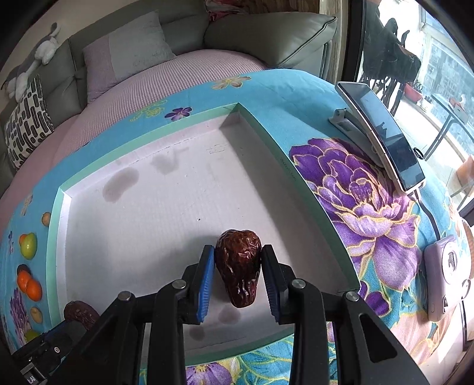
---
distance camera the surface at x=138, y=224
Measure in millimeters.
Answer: Roughly 162mm from the viewpoint.
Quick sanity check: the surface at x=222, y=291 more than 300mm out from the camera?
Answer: no
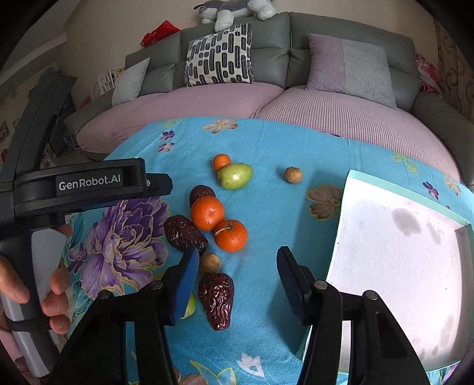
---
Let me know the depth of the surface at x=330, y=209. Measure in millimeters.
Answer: I'd estimate 210mm.
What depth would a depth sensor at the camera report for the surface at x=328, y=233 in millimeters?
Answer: Around 188mm.
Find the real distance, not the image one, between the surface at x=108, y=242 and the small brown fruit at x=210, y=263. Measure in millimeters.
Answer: Straight line: 165mm.
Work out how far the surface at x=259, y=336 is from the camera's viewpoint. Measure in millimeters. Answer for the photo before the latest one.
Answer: The depth is 105mm.
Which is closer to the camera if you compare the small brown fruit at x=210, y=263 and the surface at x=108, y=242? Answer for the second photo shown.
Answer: The small brown fruit at x=210, y=263, I think.
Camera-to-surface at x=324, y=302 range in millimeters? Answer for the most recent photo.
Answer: That's 61mm.
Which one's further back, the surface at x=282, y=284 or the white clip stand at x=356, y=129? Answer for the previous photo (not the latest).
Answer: The white clip stand at x=356, y=129, by depth.
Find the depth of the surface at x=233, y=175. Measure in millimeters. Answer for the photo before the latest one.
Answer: I'd estimate 179mm.
